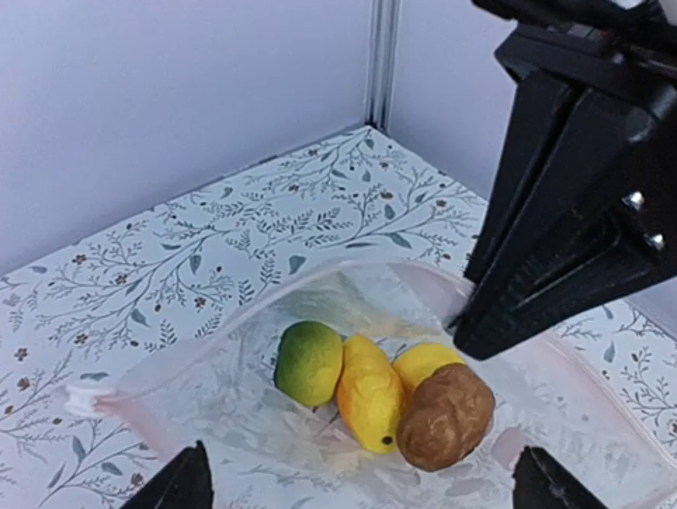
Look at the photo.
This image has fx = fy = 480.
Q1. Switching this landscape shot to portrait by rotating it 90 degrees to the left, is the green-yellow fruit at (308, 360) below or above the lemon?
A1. below

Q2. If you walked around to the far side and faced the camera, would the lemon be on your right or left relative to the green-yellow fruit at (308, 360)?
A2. left

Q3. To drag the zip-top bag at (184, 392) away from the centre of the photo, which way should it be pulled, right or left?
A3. left

